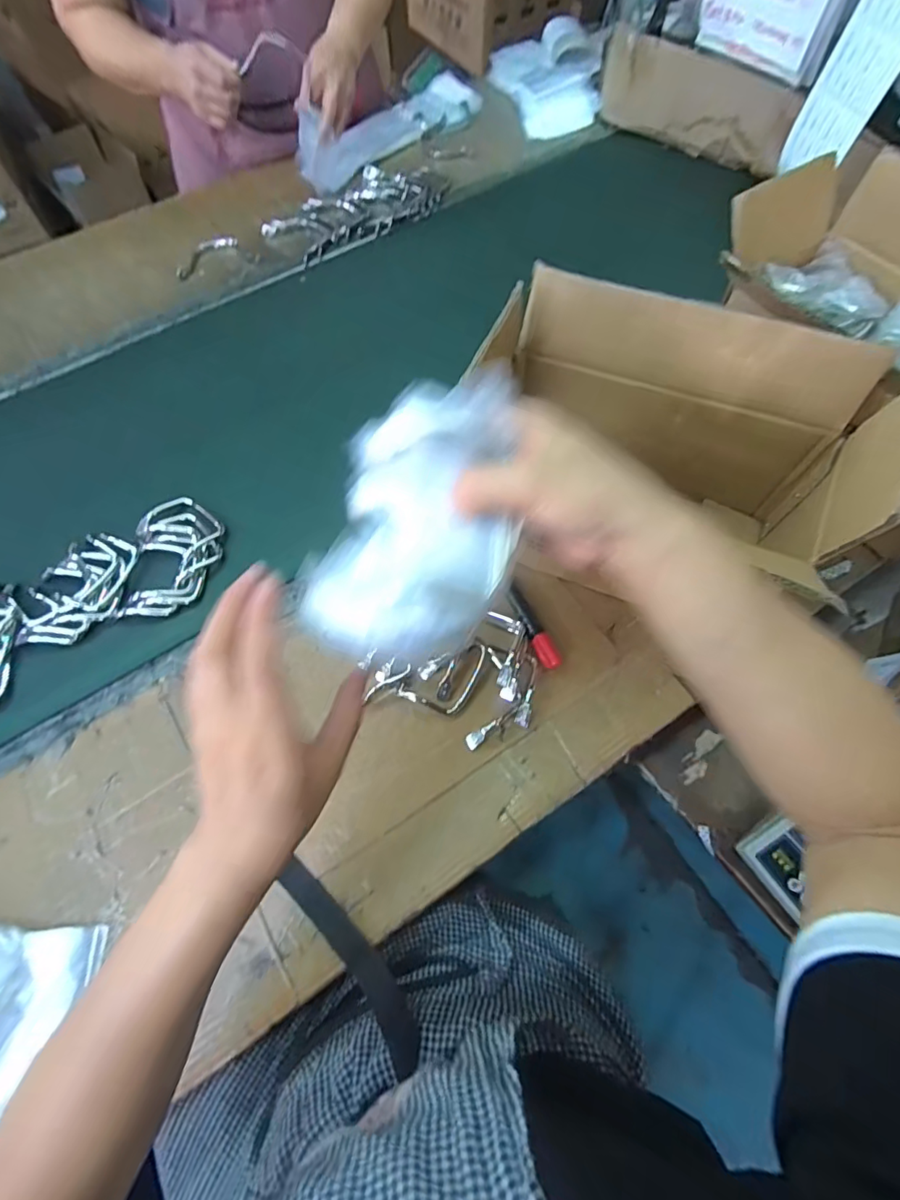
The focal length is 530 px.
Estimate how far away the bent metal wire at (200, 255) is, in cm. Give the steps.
Opposite edges: (176, 276), (237, 239)
Actual span ≈ 11.6 cm
Apparent span = √((237 − 176)² + (276 − 239)²) = 71 px
Depth = focal length × actual span / apparent span = 530 × 11.6 / 71 = 86.6 cm
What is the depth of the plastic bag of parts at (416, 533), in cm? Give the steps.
Opposite edges: (493, 368), (386, 661)
Actual span ≈ 16.2 cm
Apparent span = √((493 − 386)² + (661 − 368)²) = 312 px
Depth = focal length × actual span / apparent span = 530 × 16.2 / 312 = 27.5 cm
